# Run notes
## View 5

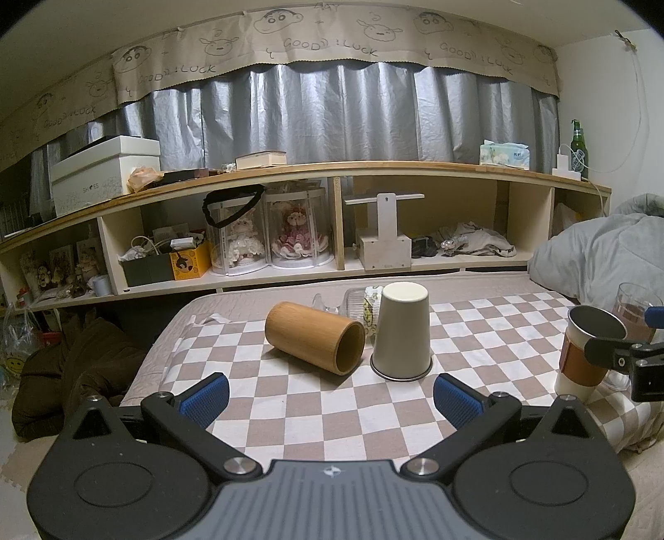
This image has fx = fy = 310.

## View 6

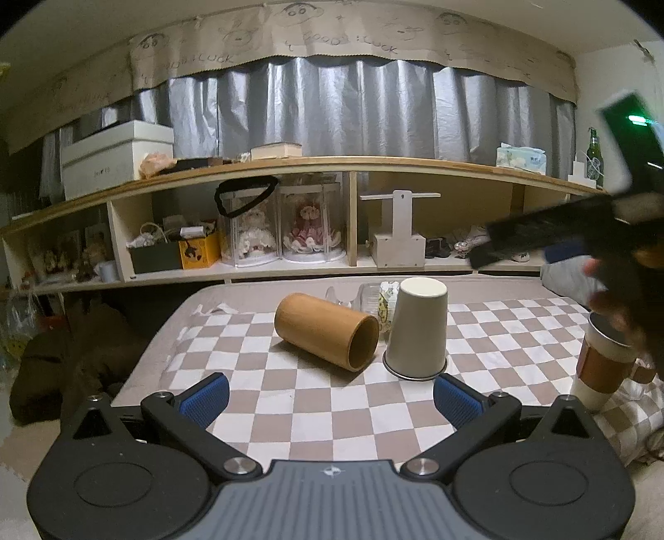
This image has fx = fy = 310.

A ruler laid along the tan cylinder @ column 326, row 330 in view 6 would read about 5 in.
